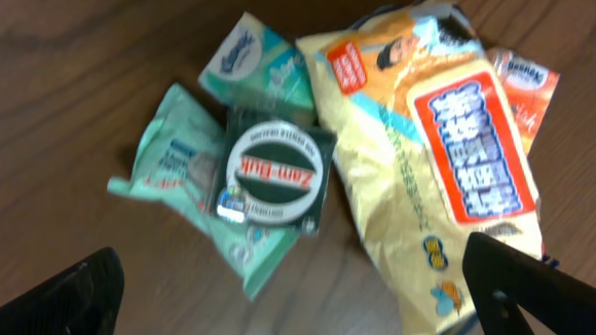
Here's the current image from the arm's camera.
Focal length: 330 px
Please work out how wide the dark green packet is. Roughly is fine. roughly 62 millimetres
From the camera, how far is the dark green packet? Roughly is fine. roughly 187 millimetres
